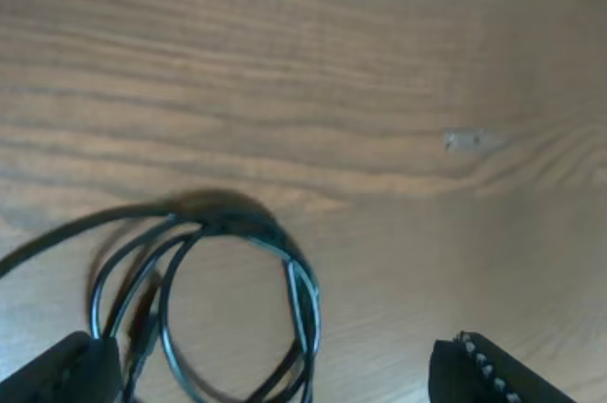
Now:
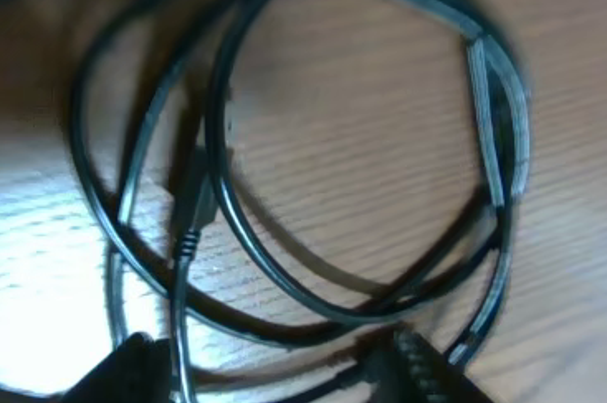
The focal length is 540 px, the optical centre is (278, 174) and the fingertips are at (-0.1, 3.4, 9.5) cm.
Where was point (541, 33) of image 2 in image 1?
[323, 257]
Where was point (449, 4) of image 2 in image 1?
[274, 245]
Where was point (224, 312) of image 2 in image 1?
out of view
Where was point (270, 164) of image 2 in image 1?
[182, 324]
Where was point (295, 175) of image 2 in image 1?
[194, 331]
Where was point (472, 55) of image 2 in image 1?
[288, 268]
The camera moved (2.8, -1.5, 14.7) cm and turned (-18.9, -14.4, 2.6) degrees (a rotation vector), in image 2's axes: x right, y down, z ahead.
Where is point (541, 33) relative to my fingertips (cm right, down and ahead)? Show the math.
In image 1: (323, 257)
Lens distortion: small
Without the rotation = (323, 257) rotated by (18.9, 14.4, -2.6) degrees = (467, 70)
Shift in x = 467 − 541 = -74 px
Pixels from centre = 467 − 278 = 189 px
Depth = (focal length × move right − pixels from centre × move ahead) ÷ shift = (540 × 2.8 − 189 × 14.7) ÷ (-74) = (1512 − 2778.3) ÷ (-74) = -1266.3 ÷ (-74) = 17.1 cm
Right of the camera = (x − centre x) × depth ÷ focal length = (541 − 278) × 17.1 ÷ 540 = 8.3 cm
Down from the camera = (y − centre y) × depth ÷ focal length = (33 − 174) × 17.1 ÷ 540 = -4.5 cm
From the fingertips = (right, down, depth) − fingertips = (8.3, -4.5, 17.1) − (-0.1, 3.4, 9.5) = (8.4, -7.9, 7.6) cm
Between the fingers? no
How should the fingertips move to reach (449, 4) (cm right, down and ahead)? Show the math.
In image 1: (274, 245)
Lens distortion: small
Without the rotation = (274, 245) rotated by (18.9, 14.4, -2.6) degrees = (414, 60)
Shift in y = 60 − 4 = 56 px
Pixels from centre = 60 − 174 = -114 px
Depth = (focal length × move down − pixels from centre × move ahead) ÷ shift = (540 × (-1.5) − (-114) × 14.7) ÷ 56 = (-810 − (-1675.8)) ÷ 56 = 865.8 ÷ 56 = 15.5 cm
Right of the camera = (x − centre x) × depth ÷ focal length = (449 − 278) × 15.5 ÷ 540 = 4.9 cm
Down from the camera = (y − centre y) × depth ÷ focal length = (4 − 174) × 15.5 ÷ 540 = -4.9 cm
From the fingertips = (right, down, depth) − fingertips = (4.9, -4.9, 15.5) − (-0.1, 3.4, 9.5) = (5.0, -8.3, 6.0) cm
Between the fingers? no
